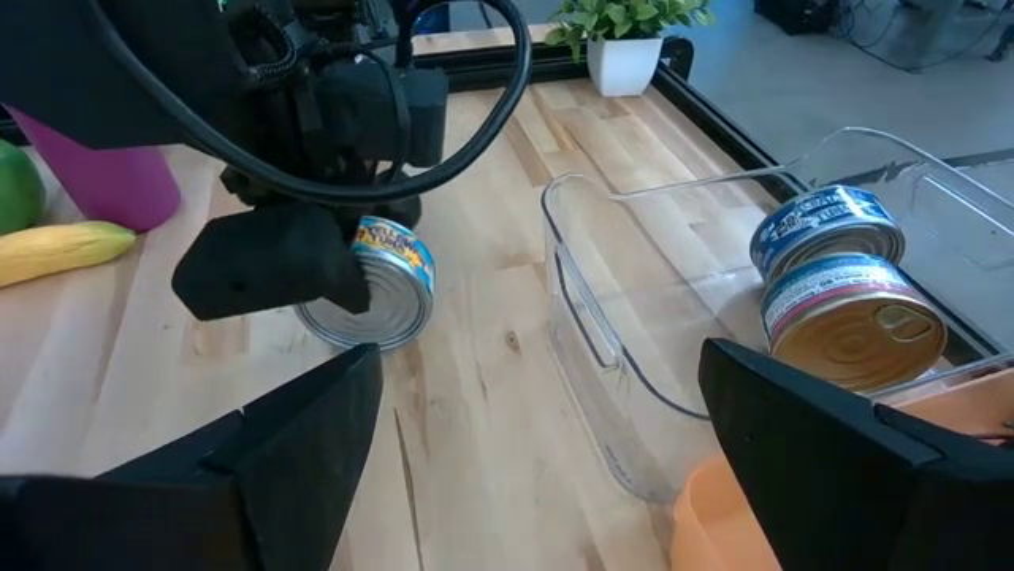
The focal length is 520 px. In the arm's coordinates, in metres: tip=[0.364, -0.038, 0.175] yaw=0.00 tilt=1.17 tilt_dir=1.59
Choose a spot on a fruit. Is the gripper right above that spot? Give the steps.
Fruit: at (43, 251)
Spot straight below the gripper: below the picture
Gap right in the picture ~ -0.352 m
Gap up in the picture ~ 0.217 m
Picture right, in the arm's axes = (cos(yaw), sin(yaw)) = (cos(0.00), sin(0.00)) = (1.000, 0.000)
Picture up, in the arm's axes = (-sin(yaw), cos(yaw)) = (0.000, 1.000)
Move = gap right * picture right + gap up * picture up = -0.352 * (1.000, 0.000) + 0.217 * (0.000, 1.000) = (-0.352, 0.217) m
New position = tip + move = (0.364, -0.038) + (-0.352, 0.217) = (0.012, 0.179) m
Distance to move = sqrt((-0.352)**2 + 0.217**2) = 0.414 m
Lined up (within 0.02 m)? 0.414 >= 0.02, so no
